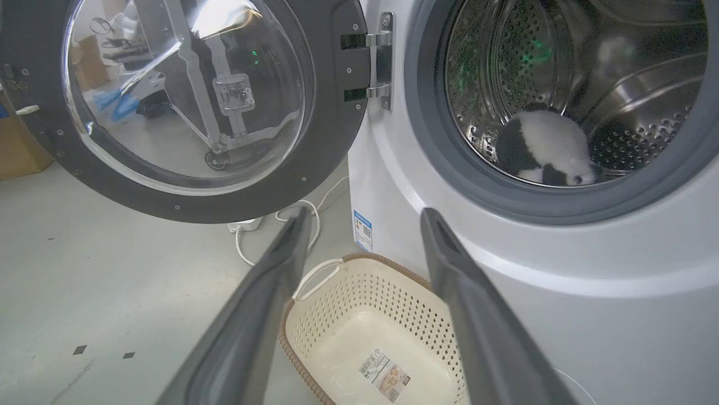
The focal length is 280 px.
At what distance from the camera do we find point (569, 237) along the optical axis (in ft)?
1.01

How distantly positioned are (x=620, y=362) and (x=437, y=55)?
453 mm

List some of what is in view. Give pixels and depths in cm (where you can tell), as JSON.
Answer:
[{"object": "white cable", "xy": [316, 214]}, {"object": "black-and-white plush toy", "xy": [542, 146], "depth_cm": 48.1}, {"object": "washing machine", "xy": [394, 185], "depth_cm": 50.5}, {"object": "door", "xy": [186, 101], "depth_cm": 34.1}]

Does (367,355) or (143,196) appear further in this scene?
(367,355)

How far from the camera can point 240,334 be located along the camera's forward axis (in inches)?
2.44

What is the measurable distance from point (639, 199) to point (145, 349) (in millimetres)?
845

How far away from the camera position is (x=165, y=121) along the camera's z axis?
350 mm

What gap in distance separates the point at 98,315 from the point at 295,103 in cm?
73.2

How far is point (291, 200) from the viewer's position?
0.49m

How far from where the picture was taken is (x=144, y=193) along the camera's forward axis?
1.330 ft

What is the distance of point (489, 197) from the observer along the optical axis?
380mm

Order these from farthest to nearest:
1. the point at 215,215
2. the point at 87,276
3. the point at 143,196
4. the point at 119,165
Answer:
the point at 87,276, the point at 215,215, the point at 143,196, the point at 119,165

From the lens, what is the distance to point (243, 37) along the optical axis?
31.4cm

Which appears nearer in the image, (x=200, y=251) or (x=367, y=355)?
(x=367, y=355)

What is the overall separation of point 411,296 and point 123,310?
688 mm

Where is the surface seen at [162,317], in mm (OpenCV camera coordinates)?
(-456, 273, 626)

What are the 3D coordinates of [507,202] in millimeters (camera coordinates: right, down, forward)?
(199, 2, 363)

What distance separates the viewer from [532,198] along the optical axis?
34.6 centimetres
